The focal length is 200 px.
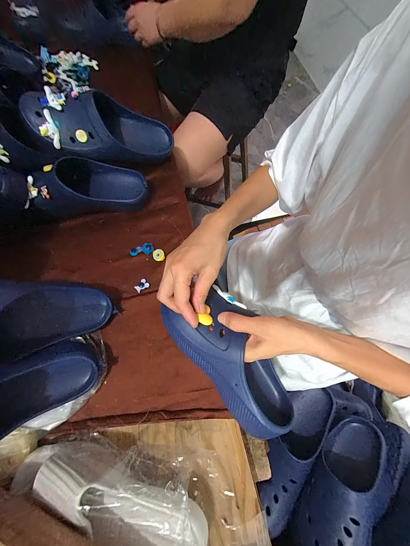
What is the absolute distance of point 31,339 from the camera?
0.310m

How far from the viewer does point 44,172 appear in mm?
451

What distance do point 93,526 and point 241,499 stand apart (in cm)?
19.3

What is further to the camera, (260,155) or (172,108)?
(260,155)

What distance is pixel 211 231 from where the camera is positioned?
25.8 centimetres

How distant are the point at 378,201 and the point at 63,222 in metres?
0.547

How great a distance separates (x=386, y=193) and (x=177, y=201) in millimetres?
375

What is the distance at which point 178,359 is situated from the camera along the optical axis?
1.189 ft

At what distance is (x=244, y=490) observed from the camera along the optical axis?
29.9cm

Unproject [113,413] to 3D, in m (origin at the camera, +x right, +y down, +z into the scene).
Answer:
(-0.151, 0.233, 0.339)

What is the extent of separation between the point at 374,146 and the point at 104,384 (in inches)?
19.78

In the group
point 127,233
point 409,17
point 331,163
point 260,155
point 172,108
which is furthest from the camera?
point 260,155

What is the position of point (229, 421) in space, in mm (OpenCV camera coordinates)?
(39, 235, 323)

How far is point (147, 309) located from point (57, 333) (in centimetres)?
14.5

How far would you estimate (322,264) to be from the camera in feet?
1.025

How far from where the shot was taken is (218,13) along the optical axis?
1.632 feet

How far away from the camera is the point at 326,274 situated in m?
0.311

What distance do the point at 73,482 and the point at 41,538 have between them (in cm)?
4.7

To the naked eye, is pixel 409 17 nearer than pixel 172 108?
Yes

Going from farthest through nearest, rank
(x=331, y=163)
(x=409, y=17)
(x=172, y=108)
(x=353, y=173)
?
(x=172, y=108)
(x=331, y=163)
(x=353, y=173)
(x=409, y=17)

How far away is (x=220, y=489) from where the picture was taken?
11.71 inches

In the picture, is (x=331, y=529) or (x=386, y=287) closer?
(x=386, y=287)

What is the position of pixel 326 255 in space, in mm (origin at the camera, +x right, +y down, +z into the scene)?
(177, -26, 298)
